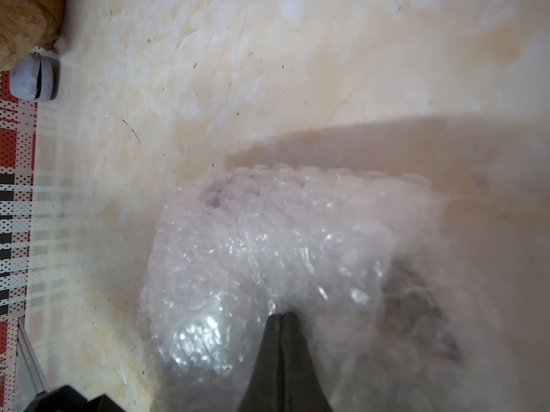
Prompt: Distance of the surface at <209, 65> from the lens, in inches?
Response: approximately 6.1 inches

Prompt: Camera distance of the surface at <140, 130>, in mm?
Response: approximately 210 millimetres

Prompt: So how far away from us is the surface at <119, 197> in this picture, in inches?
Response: approximately 9.2 inches

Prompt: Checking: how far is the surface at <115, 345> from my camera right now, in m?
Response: approximately 0.231 metres

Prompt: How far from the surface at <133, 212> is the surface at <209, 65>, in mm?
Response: approximately 140 millimetres

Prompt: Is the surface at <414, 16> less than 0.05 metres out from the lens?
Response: no

